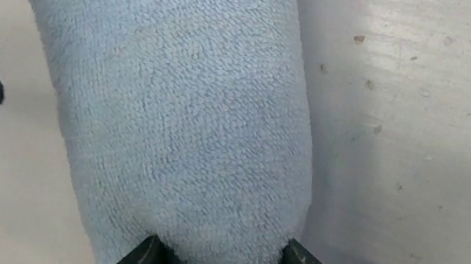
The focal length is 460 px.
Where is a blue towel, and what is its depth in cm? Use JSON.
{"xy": [175, 105], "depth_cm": 12.4}
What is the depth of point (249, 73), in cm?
12.4
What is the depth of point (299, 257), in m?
0.12
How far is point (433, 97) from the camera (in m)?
0.14
